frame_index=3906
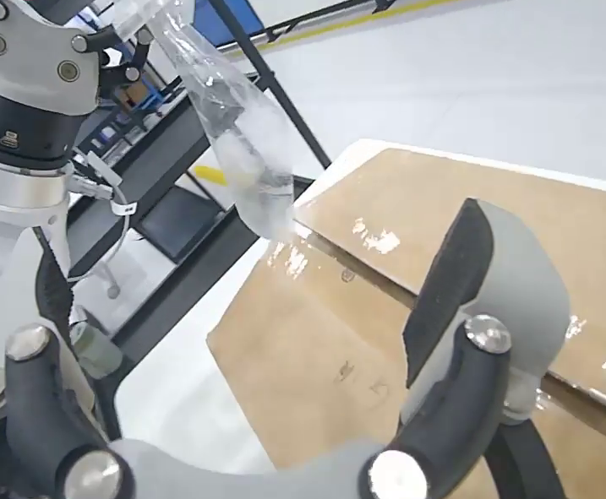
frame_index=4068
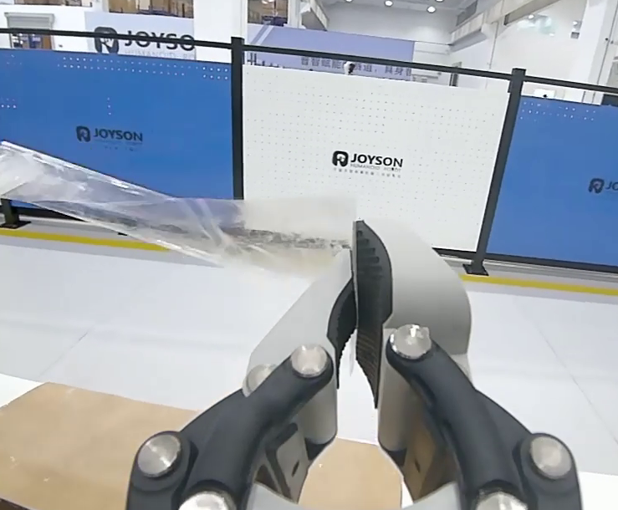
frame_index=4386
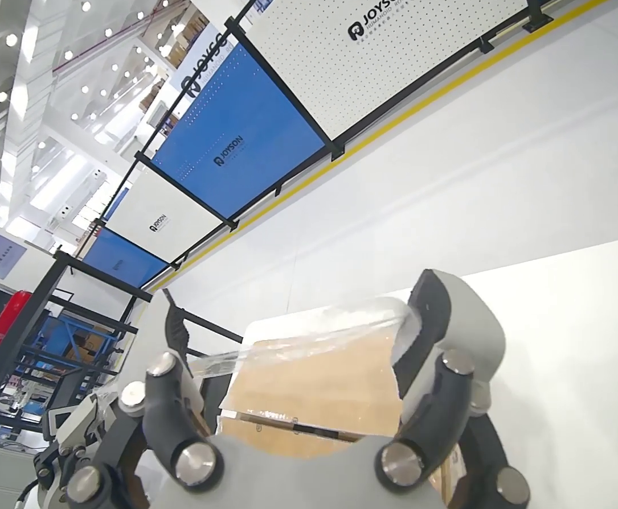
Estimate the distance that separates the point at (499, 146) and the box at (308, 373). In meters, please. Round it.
1.47
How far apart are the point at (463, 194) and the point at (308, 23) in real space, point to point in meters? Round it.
1.46
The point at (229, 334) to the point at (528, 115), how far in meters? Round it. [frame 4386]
1.66
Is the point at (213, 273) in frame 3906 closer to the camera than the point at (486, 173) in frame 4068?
Yes
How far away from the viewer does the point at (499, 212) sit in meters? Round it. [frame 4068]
2.24
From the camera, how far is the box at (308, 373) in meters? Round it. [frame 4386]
0.34
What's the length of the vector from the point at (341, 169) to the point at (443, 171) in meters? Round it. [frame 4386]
0.94
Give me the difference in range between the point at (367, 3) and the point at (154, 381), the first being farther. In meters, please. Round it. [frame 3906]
2.31
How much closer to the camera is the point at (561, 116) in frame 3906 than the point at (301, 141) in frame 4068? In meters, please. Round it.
0.97
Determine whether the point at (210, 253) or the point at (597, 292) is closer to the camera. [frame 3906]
point at (597, 292)
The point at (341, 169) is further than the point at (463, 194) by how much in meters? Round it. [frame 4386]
0.96
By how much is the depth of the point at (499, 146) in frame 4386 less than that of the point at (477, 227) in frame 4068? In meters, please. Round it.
1.00
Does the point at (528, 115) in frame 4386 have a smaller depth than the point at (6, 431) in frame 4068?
No
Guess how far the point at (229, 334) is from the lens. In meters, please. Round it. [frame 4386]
0.96
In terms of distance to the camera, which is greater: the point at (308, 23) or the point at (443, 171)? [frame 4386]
point at (308, 23)
